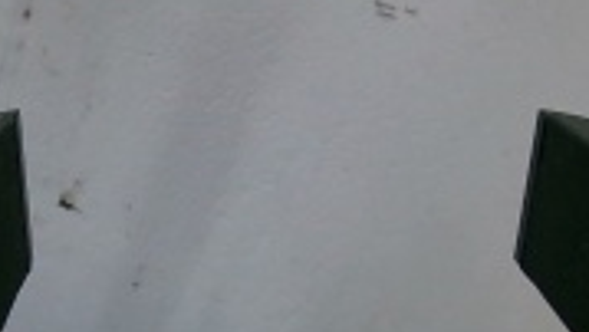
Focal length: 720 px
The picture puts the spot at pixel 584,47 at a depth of 27.9 centimetres.
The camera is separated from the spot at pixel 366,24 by 27.3 centimetres.
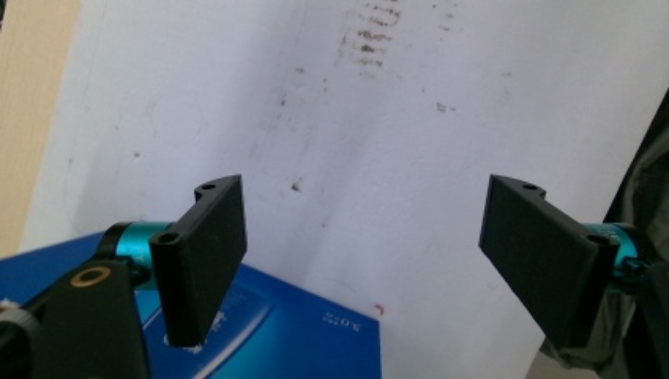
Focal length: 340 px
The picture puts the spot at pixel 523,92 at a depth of 28.4 centimetres.
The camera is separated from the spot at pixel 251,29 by 29.9 centimetres.
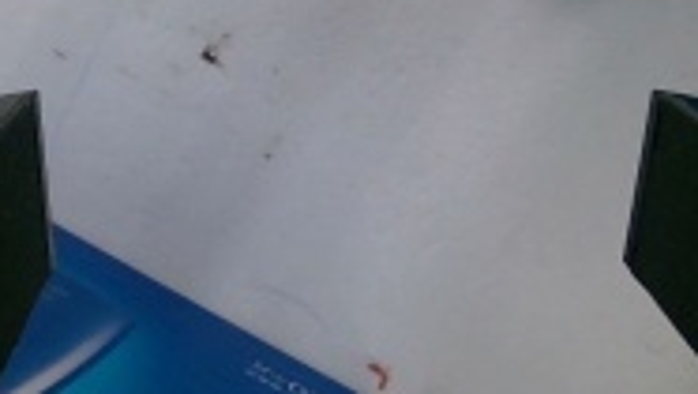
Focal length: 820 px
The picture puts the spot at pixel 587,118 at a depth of 30.3 centimetres.
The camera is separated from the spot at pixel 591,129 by 30.4 centimetres.
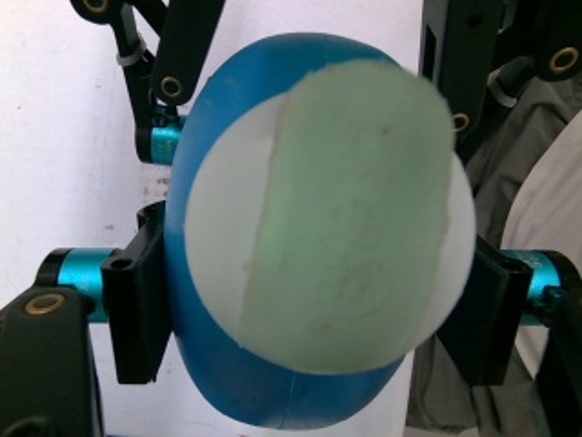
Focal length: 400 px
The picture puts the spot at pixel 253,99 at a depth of 8.7 centimetres.
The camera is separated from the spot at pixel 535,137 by 39.3 centimetres.
